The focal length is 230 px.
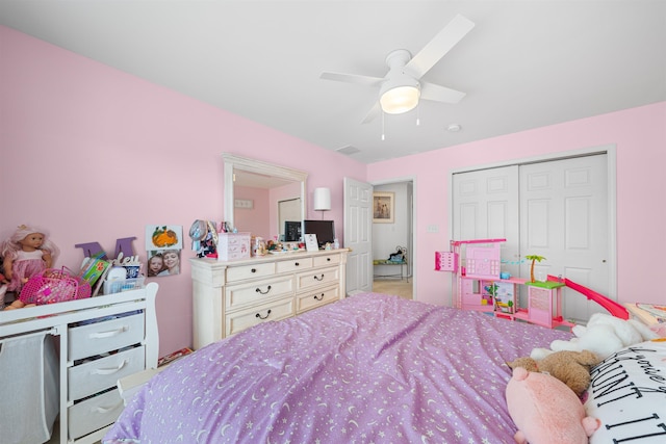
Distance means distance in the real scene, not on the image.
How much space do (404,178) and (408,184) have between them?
199 cm

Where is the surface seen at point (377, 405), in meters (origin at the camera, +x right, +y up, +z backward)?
(0.15, -0.61, -0.78)

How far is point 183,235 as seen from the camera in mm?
2148

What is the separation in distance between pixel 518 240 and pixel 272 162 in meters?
3.34

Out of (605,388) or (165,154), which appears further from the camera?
(165,154)

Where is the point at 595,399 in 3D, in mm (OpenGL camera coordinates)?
(748, -507, -669)

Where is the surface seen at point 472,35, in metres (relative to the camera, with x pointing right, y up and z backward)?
(0.87, 1.16, -1.47)

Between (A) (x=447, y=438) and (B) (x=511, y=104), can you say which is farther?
(B) (x=511, y=104)

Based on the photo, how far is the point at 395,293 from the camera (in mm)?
4461

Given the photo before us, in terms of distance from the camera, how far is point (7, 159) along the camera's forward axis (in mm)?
1442

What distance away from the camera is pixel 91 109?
1.72 metres

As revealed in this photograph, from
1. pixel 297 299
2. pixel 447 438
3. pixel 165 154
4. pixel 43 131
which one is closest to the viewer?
pixel 447 438

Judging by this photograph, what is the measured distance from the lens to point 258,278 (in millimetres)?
2201

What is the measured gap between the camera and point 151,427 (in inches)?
32.5

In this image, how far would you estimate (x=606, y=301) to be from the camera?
169cm

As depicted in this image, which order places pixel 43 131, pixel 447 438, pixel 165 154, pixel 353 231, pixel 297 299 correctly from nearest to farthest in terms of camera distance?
pixel 447 438
pixel 43 131
pixel 165 154
pixel 297 299
pixel 353 231

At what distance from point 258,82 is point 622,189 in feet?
12.2

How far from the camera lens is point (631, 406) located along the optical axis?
569mm

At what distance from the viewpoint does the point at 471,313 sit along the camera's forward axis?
5.27ft

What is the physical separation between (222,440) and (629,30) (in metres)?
2.86

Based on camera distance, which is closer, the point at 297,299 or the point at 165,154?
the point at 165,154

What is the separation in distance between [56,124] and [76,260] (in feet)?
3.09

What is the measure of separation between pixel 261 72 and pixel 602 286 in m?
4.09
